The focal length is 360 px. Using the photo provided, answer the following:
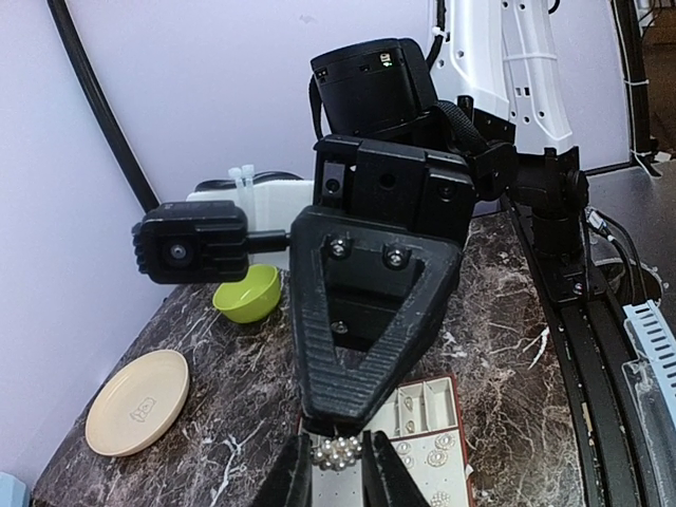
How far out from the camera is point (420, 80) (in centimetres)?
20.1

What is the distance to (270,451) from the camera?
1.087 feet

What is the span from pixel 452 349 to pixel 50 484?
1.989ft

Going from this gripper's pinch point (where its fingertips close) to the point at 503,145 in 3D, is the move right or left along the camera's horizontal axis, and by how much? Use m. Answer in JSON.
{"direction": "right", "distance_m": 0.115}

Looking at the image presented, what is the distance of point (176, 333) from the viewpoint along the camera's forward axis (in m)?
0.609

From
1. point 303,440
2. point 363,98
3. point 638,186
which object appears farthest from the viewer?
point 638,186

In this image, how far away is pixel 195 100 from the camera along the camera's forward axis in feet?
2.100

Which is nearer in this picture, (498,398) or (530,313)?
(498,398)

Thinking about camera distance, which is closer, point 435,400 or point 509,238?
point 435,400

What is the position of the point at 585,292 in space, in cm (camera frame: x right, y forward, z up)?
(27.9, 32.5, -4.0)

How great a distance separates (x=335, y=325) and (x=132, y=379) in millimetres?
511

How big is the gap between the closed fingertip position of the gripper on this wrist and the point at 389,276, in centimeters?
6.2

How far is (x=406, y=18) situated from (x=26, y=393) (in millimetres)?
876

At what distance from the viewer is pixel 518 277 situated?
40.7 centimetres

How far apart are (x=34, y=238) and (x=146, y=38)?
1.468ft

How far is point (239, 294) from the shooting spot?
0.578 m

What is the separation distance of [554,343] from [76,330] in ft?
2.452

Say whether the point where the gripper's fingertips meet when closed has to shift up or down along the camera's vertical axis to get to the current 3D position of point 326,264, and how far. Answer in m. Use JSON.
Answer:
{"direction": "up", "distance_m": 0.050}

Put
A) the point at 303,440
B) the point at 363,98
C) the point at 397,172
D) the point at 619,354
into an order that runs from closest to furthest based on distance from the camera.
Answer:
the point at 303,440
the point at 397,172
the point at 363,98
the point at 619,354

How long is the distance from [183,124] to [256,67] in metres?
0.207

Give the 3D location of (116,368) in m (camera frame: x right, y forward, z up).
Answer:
(-0.411, 0.595, -0.219)

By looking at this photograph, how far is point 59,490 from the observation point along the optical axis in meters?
0.343

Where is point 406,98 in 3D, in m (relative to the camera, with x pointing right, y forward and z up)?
(0.044, 0.190, 0.089)

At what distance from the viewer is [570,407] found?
0.245m

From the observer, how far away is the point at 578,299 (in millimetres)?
327

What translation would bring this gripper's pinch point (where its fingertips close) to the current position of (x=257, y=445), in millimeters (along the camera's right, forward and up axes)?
(-79, 252, -148)
